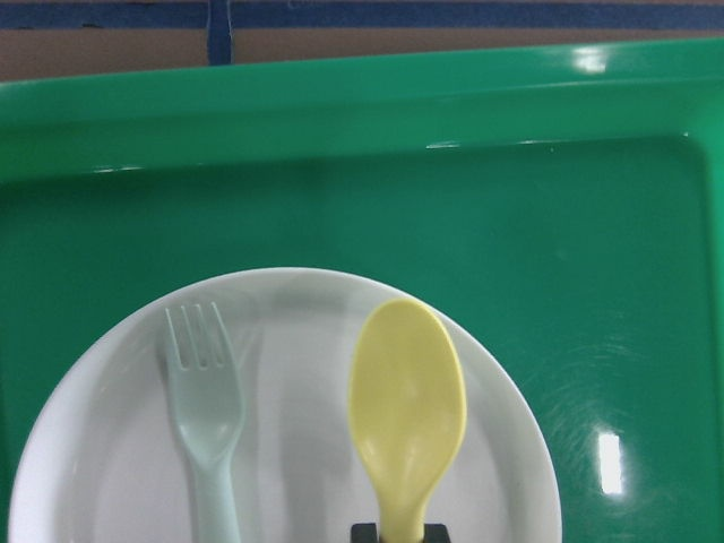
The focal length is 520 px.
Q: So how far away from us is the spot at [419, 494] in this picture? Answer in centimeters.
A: 14.4 centimeters
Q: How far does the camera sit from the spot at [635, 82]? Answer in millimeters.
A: 171 millimeters
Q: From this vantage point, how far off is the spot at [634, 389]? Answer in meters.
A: 0.204 meters
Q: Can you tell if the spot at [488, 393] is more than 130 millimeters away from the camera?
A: Yes
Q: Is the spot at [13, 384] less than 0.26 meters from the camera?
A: Yes
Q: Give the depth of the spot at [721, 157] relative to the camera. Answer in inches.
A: 7.8 inches
